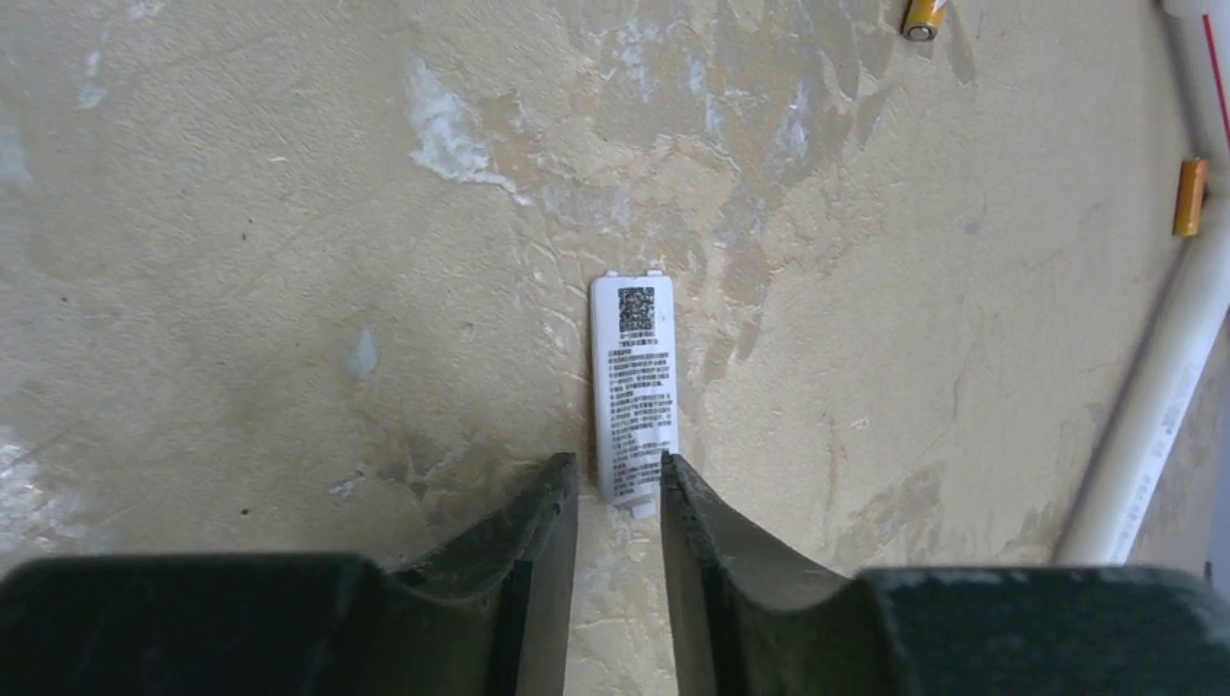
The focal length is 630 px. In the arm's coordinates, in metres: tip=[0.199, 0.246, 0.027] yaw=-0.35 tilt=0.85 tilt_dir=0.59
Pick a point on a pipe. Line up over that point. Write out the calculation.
Pipe: pixel (1124, 471)
Going straight down, the gripper lands at: (594, 455)
Offset right in the image: about 0.333 m
Offset up in the image: about -0.067 m
Image right, in the arm's axes = (cos(yaw), sin(yaw)) = (cos(-0.35), sin(-0.35)) = (0.939, -0.343)
Image up, in the arm's axes = (-sin(yaw), cos(yaw)) = (0.343, 0.939)
Move = offset right * image right + offset up * image up = 0.333 * (0.939, -0.343) + (-0.067) * (0.343, 0.939) = (0.290, -0.177) m
New position = tip + move = (0.199, 0.246) + (0.290, -0.177) = (0.489, 0.069) m
Length of the move = sqrt(0.290^2 + (-0.177)^2) = 0.340 m
Lined up already (within 0.02 m)? 0.340 >= 0.02, so no
